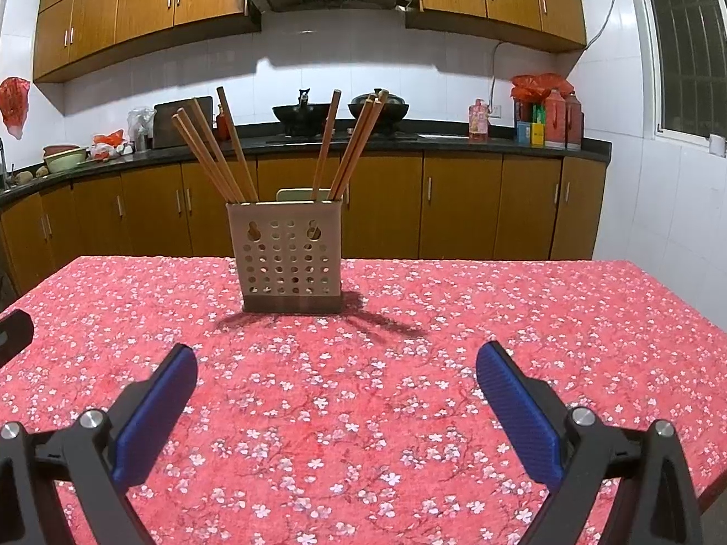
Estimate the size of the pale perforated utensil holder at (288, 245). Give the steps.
Actual size ≈ 12.8 cm
Edges: (235, 257), (340, 257)
Size in pixels = 340 - 235 = 105 px
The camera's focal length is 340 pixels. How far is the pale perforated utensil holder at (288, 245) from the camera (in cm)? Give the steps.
Depth = focal length · actual size / size in pixels = 340 · 12.8 / 105 = 41.4 cm
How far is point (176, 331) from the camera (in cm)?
37.8
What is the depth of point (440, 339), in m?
0.364
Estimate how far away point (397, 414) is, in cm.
26.5
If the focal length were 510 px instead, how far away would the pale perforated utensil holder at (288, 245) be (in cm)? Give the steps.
Depth = focal length · actual size / size in pixels = 510 · 12.8 / 105 = 62.2 cm
